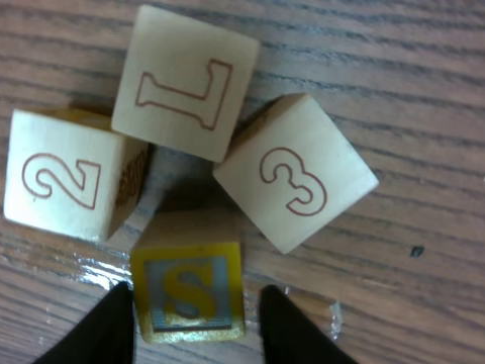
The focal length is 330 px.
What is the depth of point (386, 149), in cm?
10.8
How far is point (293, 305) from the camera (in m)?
0.077
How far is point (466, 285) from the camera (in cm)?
11.7
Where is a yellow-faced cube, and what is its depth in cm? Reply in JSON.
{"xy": [184, 261], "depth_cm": 8.6}
